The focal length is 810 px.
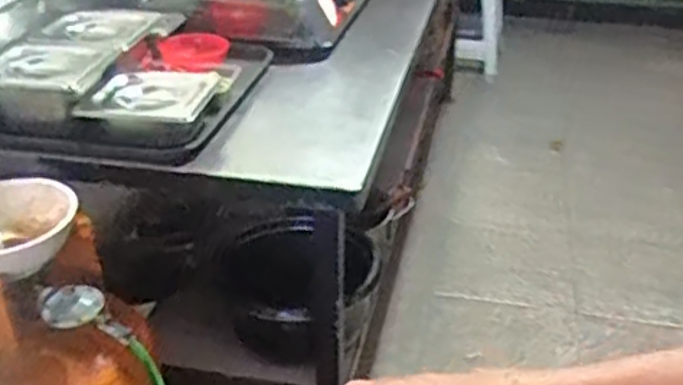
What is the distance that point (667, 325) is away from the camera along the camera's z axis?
2122 millimetres

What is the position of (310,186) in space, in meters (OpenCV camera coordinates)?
(-0.041, -0.008, 1.066)

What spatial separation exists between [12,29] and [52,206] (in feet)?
1.238

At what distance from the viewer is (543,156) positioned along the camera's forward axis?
280.4 cm

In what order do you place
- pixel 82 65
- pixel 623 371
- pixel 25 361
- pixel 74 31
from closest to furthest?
1. pixel 623 371
2. pixel 25 361
3. pixel 82 65
4. pixel 74 31

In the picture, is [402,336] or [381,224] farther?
[402,336]

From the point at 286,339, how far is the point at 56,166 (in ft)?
1.490

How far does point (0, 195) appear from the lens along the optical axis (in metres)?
1.073

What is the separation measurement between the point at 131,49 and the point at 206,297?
1.389 feet

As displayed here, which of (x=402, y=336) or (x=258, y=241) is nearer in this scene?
(x=258, y=241)

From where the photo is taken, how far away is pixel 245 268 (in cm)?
128.8

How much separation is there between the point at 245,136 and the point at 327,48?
26.3 cm

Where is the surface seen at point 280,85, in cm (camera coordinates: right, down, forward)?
(-10.4, -18.1, 136.5)

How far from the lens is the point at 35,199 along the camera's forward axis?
1.078m

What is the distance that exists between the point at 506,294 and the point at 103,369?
1.356 meters

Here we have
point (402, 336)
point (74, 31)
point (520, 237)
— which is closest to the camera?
point (74, 31)

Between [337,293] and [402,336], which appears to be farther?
[402,336]

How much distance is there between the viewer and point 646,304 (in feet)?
7.096

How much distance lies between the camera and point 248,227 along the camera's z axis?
1229 millimetres

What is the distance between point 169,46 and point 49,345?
554mm

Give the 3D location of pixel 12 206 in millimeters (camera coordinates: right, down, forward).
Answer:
(-441, 19, 1075)

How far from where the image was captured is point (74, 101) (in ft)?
3.677

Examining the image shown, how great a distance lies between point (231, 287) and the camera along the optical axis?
1.319m
